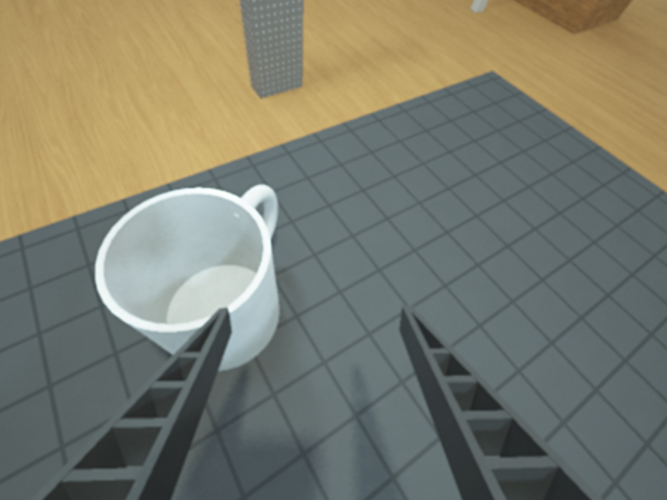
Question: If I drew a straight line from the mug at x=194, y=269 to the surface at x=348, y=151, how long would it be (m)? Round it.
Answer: 0.20 m

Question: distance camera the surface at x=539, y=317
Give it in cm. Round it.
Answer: 26 cm

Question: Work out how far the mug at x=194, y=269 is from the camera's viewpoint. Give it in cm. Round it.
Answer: 24 cm

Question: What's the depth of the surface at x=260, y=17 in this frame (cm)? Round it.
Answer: 124 cm

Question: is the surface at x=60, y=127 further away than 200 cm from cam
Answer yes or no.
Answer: no

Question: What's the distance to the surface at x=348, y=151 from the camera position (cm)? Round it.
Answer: 34 cm

